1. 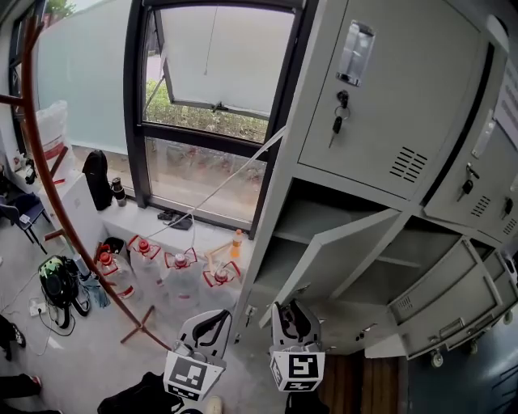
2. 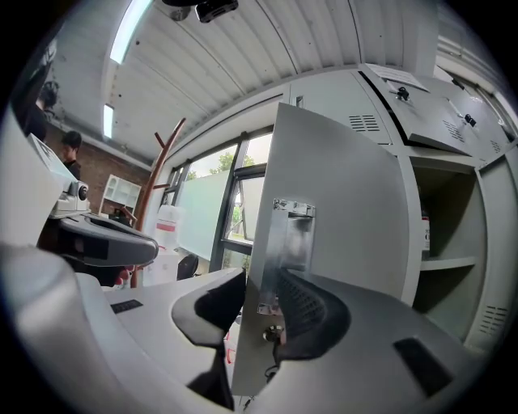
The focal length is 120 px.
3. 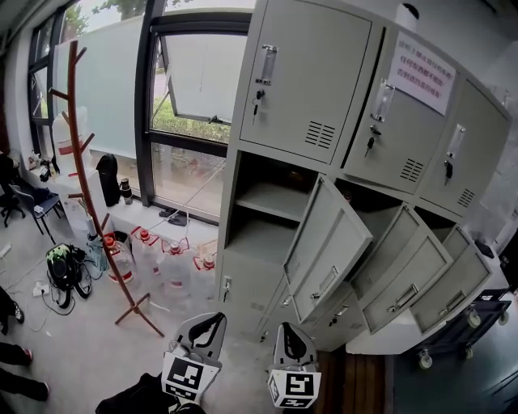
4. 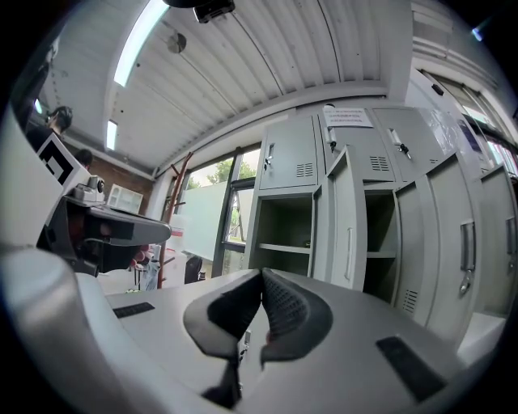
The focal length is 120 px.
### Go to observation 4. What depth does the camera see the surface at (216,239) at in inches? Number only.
63.8

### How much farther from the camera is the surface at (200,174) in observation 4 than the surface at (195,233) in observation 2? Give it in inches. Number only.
29.8

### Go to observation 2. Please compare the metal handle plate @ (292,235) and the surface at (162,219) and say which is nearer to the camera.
metal handle plate @ (292,235)

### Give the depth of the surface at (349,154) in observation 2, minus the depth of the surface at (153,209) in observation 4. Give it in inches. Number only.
-110.0

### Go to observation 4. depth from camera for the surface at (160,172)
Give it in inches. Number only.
129.9

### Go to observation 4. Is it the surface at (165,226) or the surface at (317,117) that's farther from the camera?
surface at (317,117)

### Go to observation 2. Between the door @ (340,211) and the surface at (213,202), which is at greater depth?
surface at (213,202)

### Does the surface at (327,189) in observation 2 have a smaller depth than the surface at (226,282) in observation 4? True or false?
False

